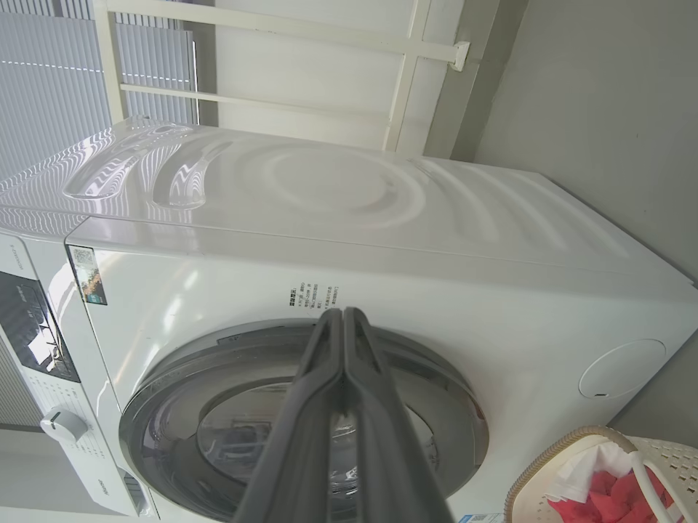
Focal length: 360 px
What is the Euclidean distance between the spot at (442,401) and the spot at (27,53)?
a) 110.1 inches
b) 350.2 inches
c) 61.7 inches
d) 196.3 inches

c) 61.7 inches

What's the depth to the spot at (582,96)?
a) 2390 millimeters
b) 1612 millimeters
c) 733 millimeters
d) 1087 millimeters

c) 733 millimeters

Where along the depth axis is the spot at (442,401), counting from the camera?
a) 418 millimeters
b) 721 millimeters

a) 418 millimeters

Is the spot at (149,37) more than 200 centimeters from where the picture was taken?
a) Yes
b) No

b) No

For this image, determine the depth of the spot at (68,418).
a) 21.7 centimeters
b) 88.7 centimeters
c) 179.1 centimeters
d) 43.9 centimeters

d) 43.9 centimeters

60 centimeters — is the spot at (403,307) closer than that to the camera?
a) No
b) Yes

b) Yes

